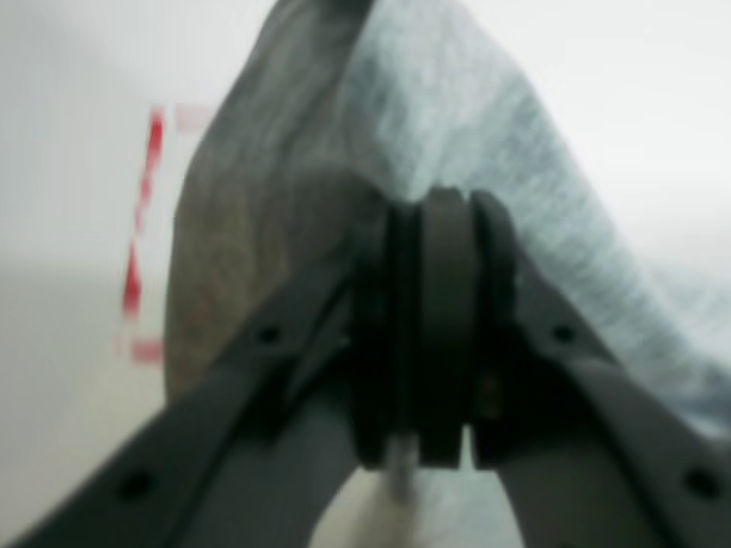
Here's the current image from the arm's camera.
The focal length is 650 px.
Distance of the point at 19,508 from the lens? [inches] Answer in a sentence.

The point at 19,508 appears at a camera distance of 14.5 in.

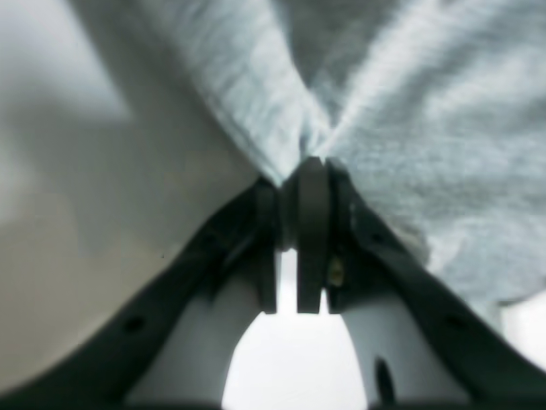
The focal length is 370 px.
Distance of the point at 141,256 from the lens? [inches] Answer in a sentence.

The point at 141,256 appears at a camera distance of 4.2 in.

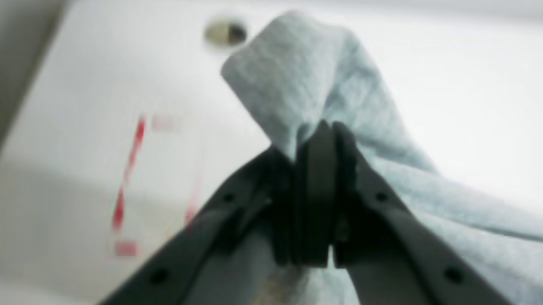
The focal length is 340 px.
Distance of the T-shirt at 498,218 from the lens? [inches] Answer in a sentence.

The T-shirt at 498,218 appears at a camera distance of 13.0 in.

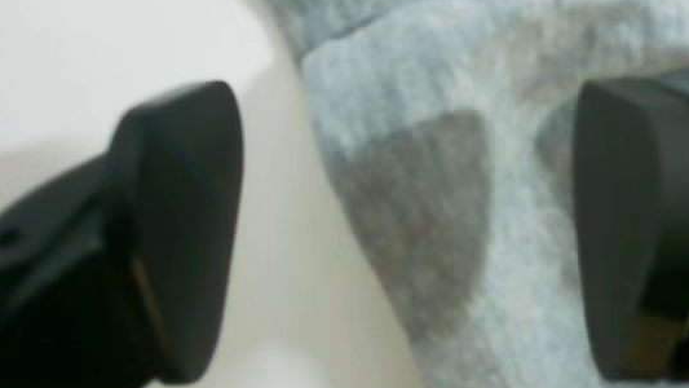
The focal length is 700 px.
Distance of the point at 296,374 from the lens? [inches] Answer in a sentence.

The point at 296,374 appears at a camera distance of 7.1 in.

